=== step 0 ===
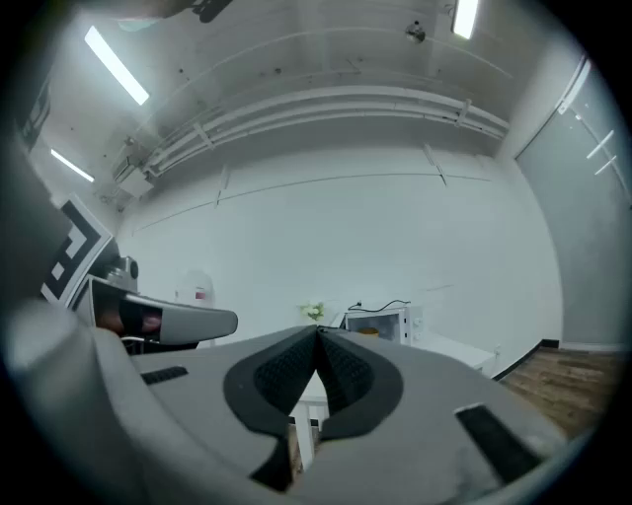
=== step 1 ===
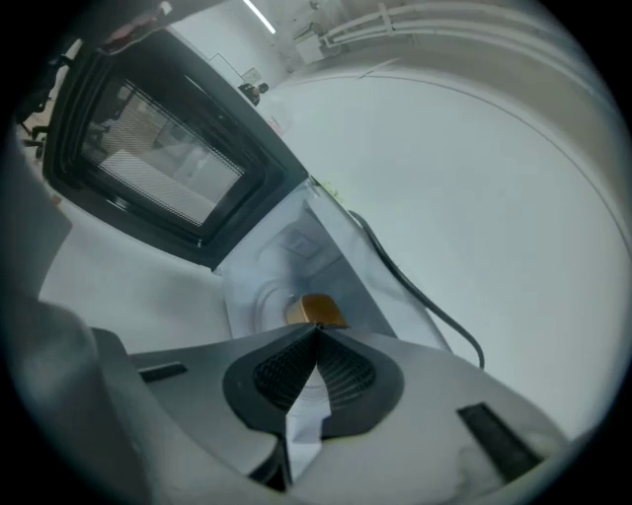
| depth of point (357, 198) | 54.5 cm. |
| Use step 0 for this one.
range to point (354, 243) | 120.2 cm. |
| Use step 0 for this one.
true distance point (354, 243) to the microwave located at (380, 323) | 64.6 cm. |
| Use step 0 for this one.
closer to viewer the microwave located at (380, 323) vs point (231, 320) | Point (231, 320). |
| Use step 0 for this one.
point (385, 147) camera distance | 148.3 cm. |
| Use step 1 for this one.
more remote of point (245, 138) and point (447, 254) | Point (447, 254). |
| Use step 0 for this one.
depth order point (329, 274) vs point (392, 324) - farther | Point (329, 274). |
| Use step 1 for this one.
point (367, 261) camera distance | 14.8 cm. |
